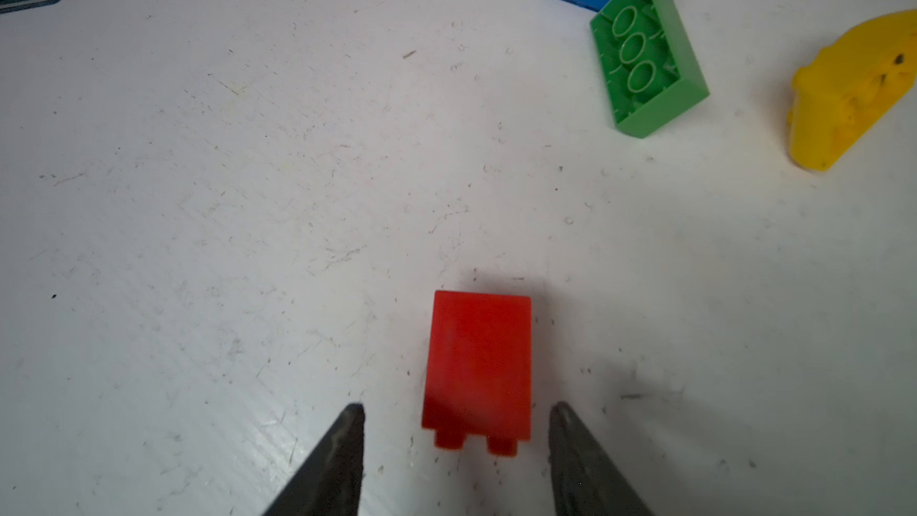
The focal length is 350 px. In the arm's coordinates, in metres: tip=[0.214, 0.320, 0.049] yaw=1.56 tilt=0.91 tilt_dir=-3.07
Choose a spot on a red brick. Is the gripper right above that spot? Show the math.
Red brick: pixel (476, 361)
Spot straight below the gripper: (461, 420)
Gap right in the picture ≈ 0.004 m
Gap up in the picture ≈ 0.015 m
Picture right, in the arm's axes = (cos(yaw), sin(yaw)) = (cos(1.56), sin(1.56)) = (0.011, 1.000)
Picture up, in the arm's axes = (-sin(yaw), cos(yaw)) = (-1.000, 0.011)
Move = gap right × picture right + gap up × picture up = 0.004 × (0.011, 1.000) + 0.015 × (-1.000, 0.011) = (-0.015, 0.004) m
New position = tip + move = (0.214, 0.320) + (-0.015, 0.004) = (0.199, 0.324) m
Length of the move = √((-0.015)² + 0.004²) = 0.016 m
Lined up (within 0.02 m)? 0.016 < 0.02, so yes
